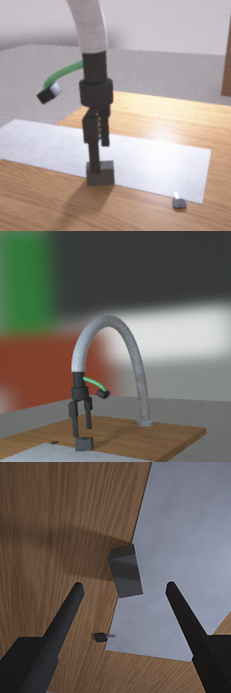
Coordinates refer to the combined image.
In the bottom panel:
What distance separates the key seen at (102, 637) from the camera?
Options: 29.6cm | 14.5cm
29.6cm

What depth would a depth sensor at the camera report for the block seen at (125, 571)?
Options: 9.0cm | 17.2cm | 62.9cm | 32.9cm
17.2cm

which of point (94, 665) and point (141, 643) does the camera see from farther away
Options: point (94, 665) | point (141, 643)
point (94, 665)

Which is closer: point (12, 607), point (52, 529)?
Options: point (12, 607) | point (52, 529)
point (52, 529)

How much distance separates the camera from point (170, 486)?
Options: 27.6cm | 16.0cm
16.0cm

